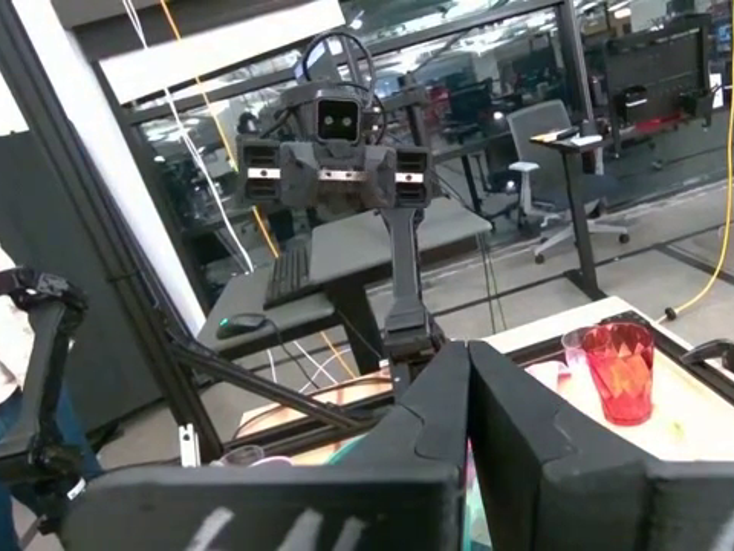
| the spot at (87, 77) camera range (m) | 3.7 |
| sensor-to-spot at (124, 348) distance (m) | 3.1 |
| camera depth of the spot at (733, 69) (m) | 2.3 |
| the spot at (210, 39) depth (m) | 3.8 |
